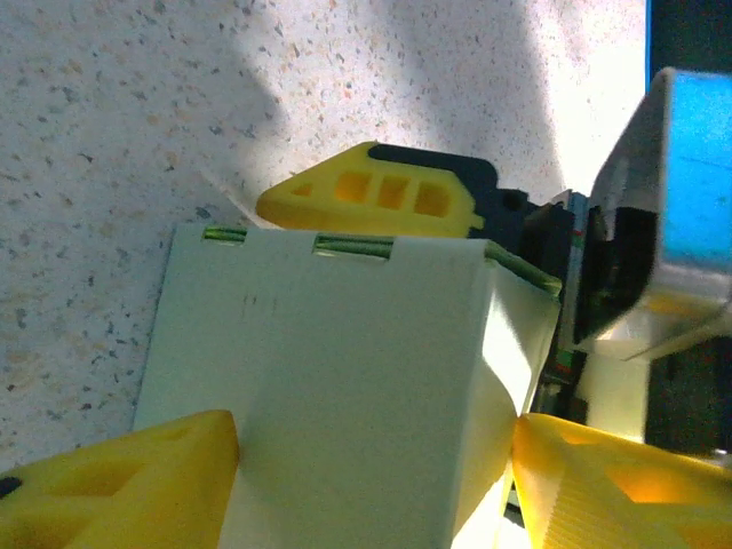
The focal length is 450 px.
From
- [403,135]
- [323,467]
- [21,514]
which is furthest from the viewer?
[403,135]

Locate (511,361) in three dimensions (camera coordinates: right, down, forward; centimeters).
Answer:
(2.6, 1.6, 8.0)

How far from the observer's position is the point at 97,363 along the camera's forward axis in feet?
0.398

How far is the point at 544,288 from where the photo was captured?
0.090m

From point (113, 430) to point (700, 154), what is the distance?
0.150 metres

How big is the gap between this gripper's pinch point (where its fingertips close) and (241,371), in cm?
3.3

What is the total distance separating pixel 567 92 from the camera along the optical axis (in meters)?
0.349

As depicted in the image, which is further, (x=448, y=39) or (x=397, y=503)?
(x=448, y=39)

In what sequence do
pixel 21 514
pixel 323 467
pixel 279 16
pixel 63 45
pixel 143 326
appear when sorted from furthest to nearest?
pixel 279 16, pixel 143 326, pixel 63 45, pixel 323 467, pixel 21 514

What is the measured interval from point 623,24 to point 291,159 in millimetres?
448

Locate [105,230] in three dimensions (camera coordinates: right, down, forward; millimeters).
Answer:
(-70, -12, 119)

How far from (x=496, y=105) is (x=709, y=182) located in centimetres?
22.4

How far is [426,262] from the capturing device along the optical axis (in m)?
0.077

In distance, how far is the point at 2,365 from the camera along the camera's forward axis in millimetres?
106

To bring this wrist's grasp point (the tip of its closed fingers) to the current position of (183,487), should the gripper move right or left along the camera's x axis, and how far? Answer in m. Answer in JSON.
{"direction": "left", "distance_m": 0.030}

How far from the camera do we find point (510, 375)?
81 millimetres

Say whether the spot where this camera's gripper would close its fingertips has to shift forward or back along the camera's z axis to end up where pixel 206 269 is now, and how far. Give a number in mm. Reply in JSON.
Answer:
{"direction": "forward", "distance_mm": 25}

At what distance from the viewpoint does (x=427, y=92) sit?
21.7cm

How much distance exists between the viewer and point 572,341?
0.117 m

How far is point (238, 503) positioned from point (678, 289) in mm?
92

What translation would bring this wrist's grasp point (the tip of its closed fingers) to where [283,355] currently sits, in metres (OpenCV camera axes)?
(-0.019, -0.017, 0.002)

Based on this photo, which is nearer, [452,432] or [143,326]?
[452,432]

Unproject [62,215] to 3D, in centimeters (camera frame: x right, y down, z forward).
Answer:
(-7.7, -1.5, 11.2)

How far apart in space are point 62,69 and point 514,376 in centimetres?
12.7

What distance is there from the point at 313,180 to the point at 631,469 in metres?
0.103

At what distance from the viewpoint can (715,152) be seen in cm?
6.6

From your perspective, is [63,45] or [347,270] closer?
[347,270]
